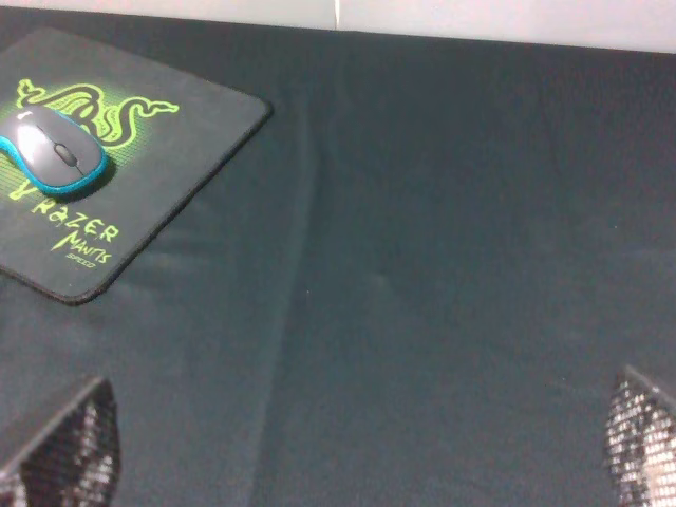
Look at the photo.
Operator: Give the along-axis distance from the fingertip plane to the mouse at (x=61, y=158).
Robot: 0.377 m
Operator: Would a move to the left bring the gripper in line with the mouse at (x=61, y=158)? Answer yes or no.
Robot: yes
